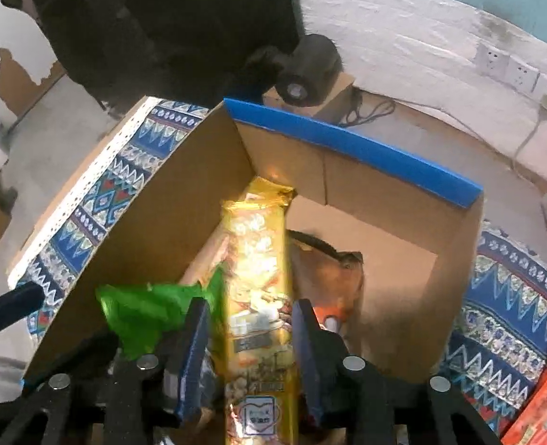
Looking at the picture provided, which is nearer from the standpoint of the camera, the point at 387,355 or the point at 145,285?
the point at 387,355

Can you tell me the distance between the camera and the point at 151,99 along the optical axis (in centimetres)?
43.6

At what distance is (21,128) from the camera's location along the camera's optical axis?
1399 mm

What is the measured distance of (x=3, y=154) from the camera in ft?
3.987

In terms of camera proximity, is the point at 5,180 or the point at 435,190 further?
the point at 5,180

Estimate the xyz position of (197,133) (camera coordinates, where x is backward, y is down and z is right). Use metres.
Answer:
(-0.235, -0.075, -0.063)

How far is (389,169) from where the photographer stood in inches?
7.76

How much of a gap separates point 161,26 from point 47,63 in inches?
78.52

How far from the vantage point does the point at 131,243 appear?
21.5cm

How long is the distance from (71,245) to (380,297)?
0.389 metres

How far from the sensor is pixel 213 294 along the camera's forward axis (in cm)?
18.4

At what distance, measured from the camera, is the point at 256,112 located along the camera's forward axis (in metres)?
0.234

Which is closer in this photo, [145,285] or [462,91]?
[145,285]

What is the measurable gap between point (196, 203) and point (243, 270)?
0.114 metres

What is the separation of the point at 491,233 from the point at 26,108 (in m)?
2.575

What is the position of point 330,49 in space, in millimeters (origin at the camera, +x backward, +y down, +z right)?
(-723, -488, 170)

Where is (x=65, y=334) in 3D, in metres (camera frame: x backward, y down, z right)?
(-0.178, 0.088, -0.163)

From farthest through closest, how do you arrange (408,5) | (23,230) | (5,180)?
(5,180) → (23,230) → (408,5)

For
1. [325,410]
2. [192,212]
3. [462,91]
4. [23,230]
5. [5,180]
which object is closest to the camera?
[325,410]

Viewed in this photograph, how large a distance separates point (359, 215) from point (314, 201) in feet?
0.163

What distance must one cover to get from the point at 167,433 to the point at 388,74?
0.908 meters

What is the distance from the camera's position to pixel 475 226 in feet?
0.492

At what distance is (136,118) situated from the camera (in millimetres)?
421
